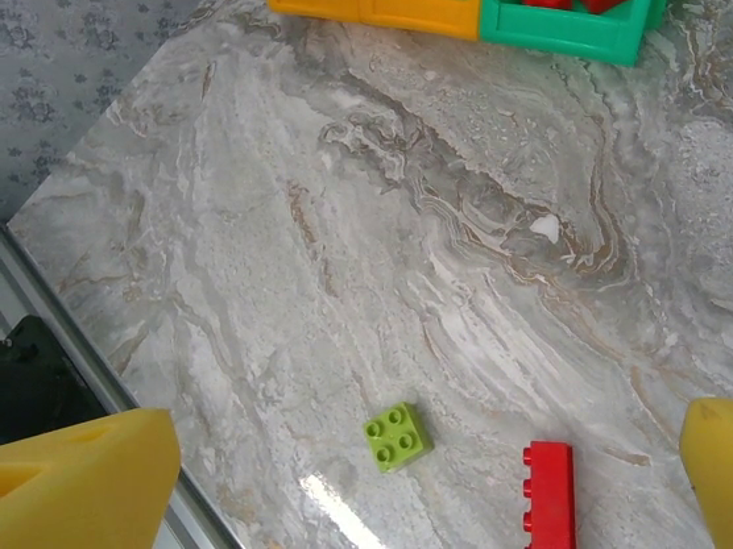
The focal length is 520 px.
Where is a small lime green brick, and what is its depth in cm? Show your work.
Pixel: (397, 436)
Edge pixels: (370, 449), (423, 423)
Apparent size = sqrt((423 - 370)**2 + (449 - 423)**2) = 59 px
True size ~ 3.6 cm
Depth = focal length * true size / apparent size = 520 * 3.6 / 59 = 31.7 cm
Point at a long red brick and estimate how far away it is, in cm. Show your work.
Pixel: (549, 493)
Edge pixels: (524, 495), (574, 495)
Apparent size = 574 - 524 = 50 px
True size ~ 2.6 cm
Depth = focal length * true size / apparent size = 520 * 2.6 / 50 = 27.0 cm
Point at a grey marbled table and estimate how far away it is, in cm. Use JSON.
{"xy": [527, 181], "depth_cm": 37.3}
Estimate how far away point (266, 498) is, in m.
0.346
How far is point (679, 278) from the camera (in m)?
0.311
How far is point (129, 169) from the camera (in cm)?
53.8
